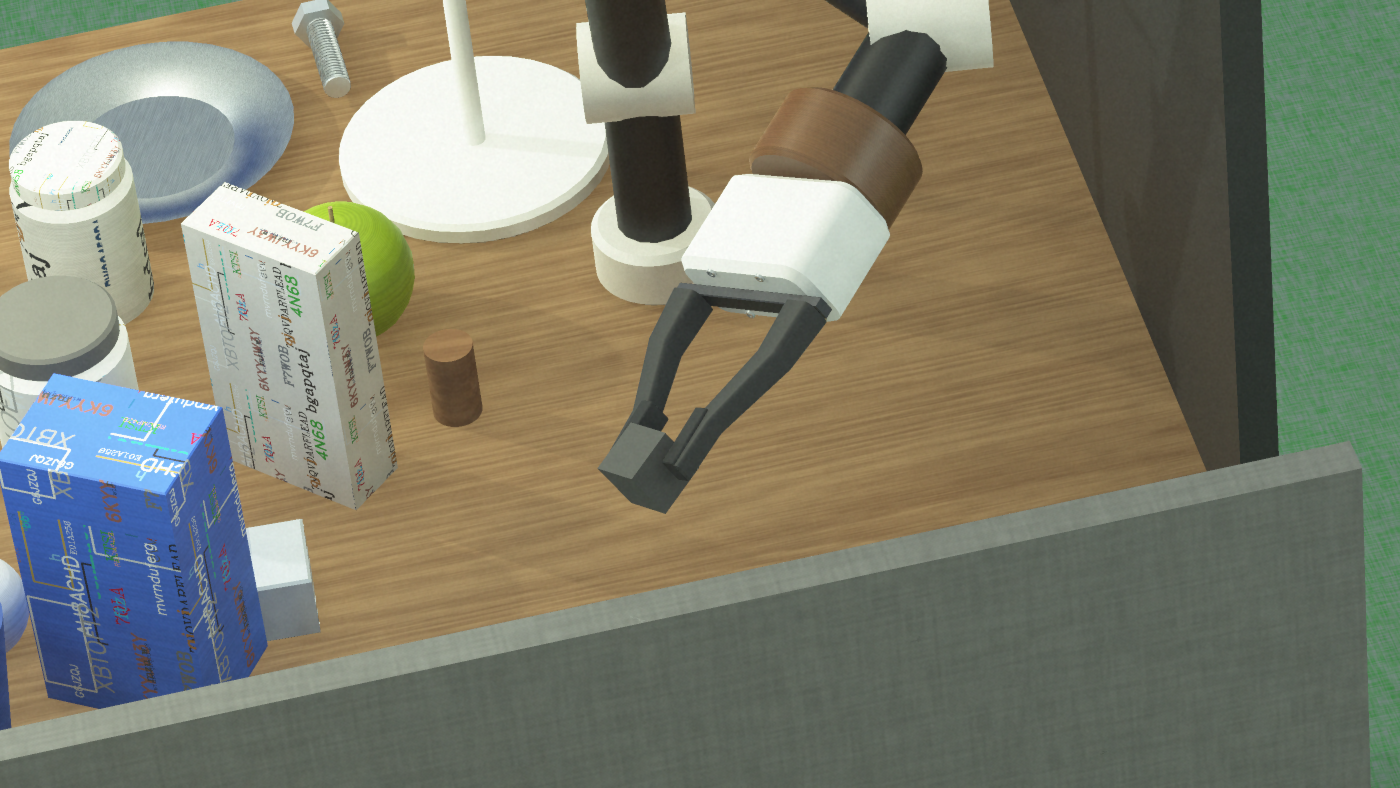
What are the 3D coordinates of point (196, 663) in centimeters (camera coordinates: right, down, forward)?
(-25.0, 13.4, 310.2)

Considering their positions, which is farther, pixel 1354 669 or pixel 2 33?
pixel 2 33

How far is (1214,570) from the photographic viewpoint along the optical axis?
294.5 cm

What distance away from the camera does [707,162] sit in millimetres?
3437

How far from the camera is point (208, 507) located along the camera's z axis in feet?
10.094

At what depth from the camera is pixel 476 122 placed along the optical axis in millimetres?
3434

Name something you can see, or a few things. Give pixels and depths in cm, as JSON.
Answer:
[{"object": "box", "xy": [130, 544], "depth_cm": 306.0}, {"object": "cylinder", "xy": [452, 377], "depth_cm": 326.9}]

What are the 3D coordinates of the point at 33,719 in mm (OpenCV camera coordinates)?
(-337, 165, 3155)

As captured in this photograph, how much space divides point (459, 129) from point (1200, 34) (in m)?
0.601

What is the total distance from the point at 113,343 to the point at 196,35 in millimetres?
397

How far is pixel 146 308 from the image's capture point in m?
3.387

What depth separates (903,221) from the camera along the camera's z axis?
3.384 metres

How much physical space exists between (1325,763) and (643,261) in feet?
1.657

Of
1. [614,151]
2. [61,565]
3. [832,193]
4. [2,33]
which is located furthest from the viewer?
[2,33]

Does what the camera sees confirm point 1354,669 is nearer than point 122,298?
Yes

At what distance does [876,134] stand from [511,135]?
561 millimetres

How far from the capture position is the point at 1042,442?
10.635 feet

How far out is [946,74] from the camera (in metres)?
3.475
